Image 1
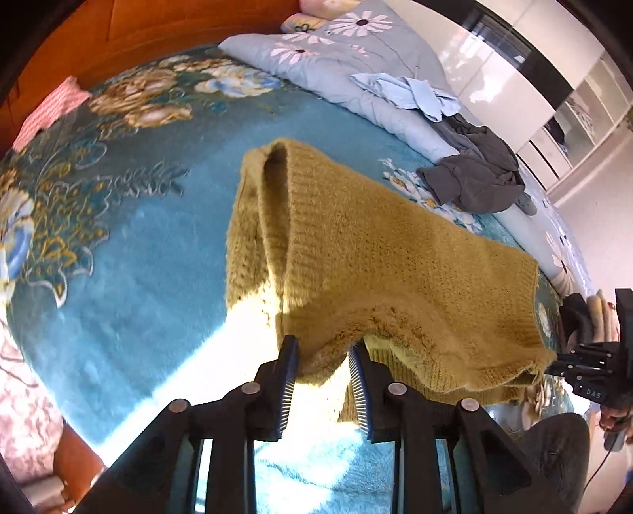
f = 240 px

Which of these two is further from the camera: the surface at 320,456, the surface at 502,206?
surface at 502,206
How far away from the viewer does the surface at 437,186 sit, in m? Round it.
0.37
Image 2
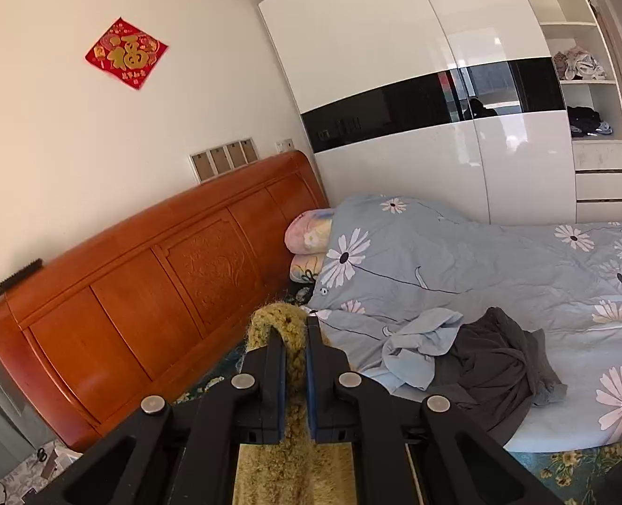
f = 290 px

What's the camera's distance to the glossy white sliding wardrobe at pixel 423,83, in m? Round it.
1.30
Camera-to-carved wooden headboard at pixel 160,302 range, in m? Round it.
0.88
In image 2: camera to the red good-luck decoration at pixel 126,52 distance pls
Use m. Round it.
0.86
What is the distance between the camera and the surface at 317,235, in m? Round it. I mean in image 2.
1.21
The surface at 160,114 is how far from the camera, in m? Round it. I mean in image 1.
0.27
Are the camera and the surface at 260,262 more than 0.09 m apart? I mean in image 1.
yes
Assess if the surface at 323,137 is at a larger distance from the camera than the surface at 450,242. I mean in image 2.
yes
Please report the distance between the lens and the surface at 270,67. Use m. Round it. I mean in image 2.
1.63
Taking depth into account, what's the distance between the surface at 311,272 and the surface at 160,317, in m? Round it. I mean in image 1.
0.13
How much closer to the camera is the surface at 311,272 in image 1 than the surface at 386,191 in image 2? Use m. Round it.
1.59
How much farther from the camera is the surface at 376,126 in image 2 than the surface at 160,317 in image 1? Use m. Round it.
1.42
